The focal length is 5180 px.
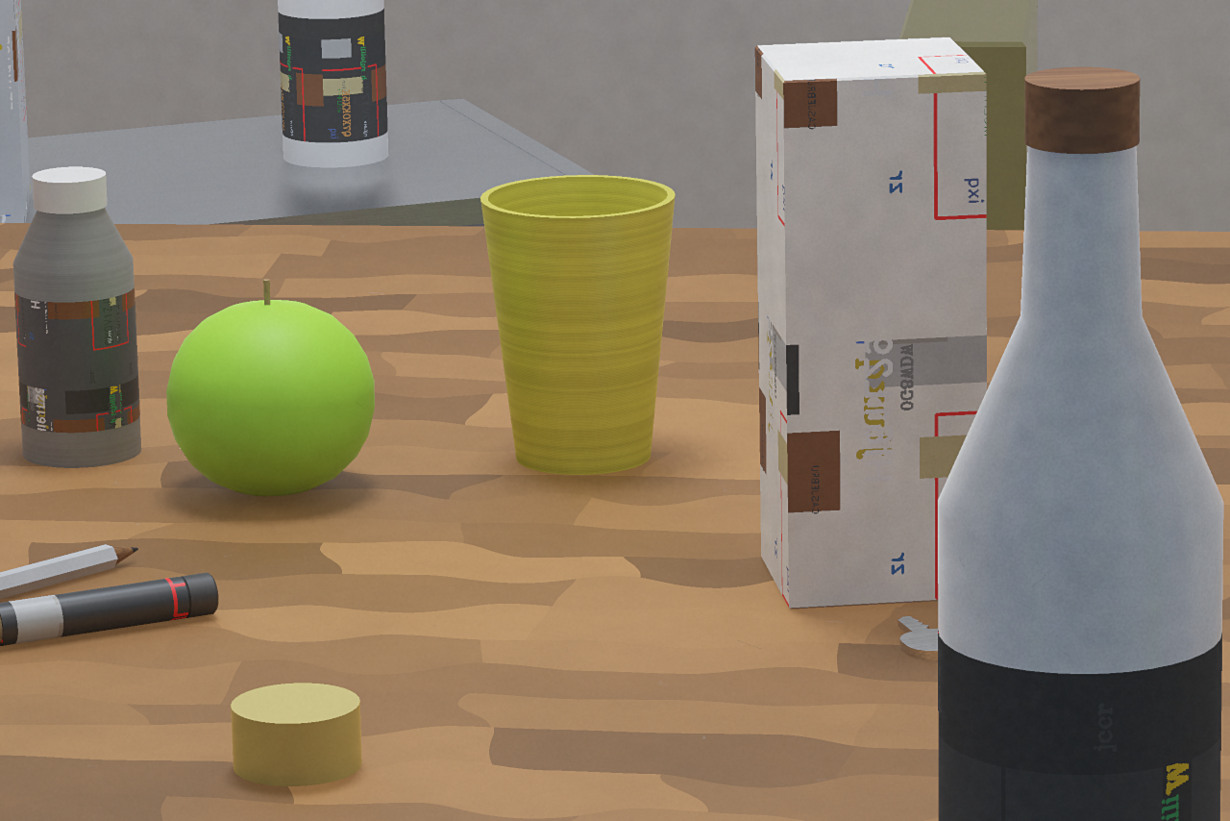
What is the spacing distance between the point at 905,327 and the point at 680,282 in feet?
1.736

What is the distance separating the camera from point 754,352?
2289mm

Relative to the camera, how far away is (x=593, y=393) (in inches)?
82.26

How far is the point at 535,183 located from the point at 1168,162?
3117 millimetres

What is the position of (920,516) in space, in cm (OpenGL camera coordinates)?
(11.3, -3.9, -191.6)

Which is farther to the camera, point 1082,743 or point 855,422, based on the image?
point 855,422

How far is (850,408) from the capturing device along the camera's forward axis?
190.2 centimetres

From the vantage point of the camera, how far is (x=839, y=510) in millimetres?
1911

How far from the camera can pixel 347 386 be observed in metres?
2.053

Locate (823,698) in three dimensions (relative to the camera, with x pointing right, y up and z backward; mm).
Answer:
(73, -101, -1817)

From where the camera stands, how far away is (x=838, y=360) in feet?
6.221

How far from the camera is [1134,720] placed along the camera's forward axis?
4.462 feet

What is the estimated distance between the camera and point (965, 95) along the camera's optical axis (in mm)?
1877

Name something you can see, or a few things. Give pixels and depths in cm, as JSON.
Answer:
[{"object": "bottle", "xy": [1080, 518], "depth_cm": 134.7}, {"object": "box", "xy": [866, 309], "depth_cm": 189.3}]

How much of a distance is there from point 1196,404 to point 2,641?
0.565m

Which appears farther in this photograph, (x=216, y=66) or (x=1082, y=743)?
(x=216, y=66)

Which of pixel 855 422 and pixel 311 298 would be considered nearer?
pixel 855 422

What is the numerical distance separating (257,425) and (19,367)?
5.58 inches
